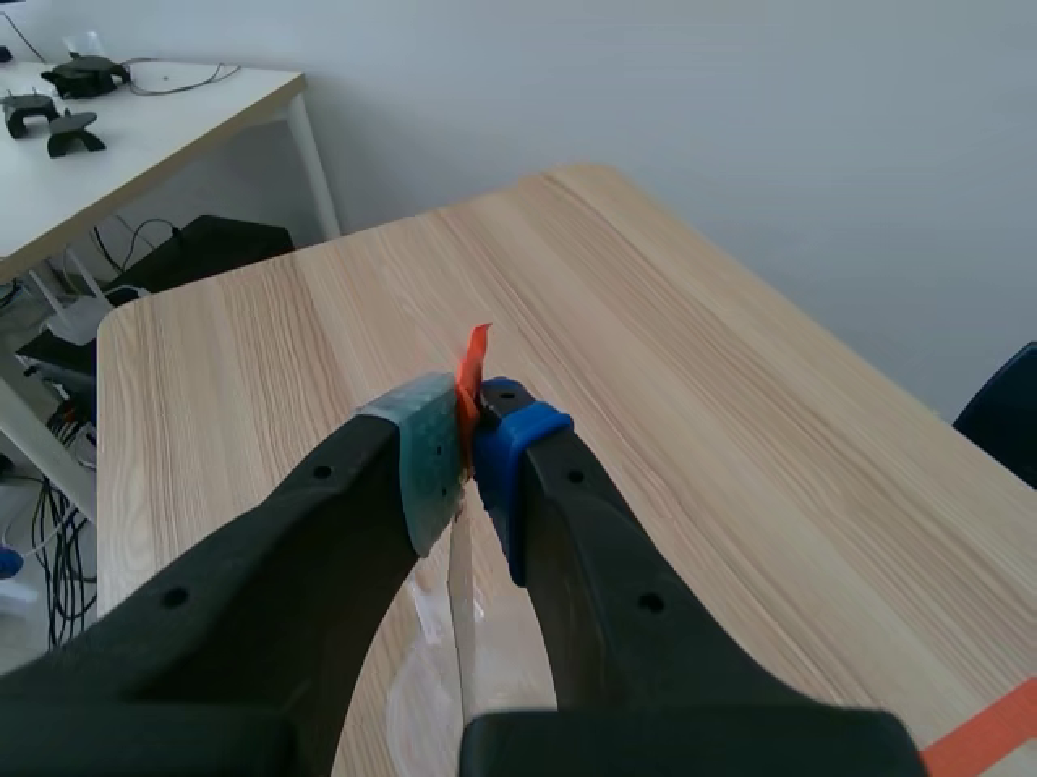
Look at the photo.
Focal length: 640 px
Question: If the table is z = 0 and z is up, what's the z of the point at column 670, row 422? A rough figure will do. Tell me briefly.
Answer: It's 0 centimetres up.

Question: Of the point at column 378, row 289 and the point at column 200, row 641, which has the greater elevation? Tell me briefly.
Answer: It's the point at column 200, row 641.

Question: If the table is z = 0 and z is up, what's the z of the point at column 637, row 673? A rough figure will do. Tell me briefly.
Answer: It's 32 centimetres up.

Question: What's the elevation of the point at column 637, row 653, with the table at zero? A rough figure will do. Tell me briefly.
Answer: It's 32 centimetres up.

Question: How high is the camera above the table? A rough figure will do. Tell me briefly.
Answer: It's 38 centimetres up.

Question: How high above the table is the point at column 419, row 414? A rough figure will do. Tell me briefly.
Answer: It's 30 centimetres up.

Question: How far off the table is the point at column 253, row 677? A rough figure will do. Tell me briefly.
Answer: Its height is 32 centimetres.

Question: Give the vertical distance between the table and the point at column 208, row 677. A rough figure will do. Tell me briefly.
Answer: It's 32 centimetres up.

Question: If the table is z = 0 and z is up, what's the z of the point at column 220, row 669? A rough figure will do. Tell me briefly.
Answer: Its height is 32 centimetres.

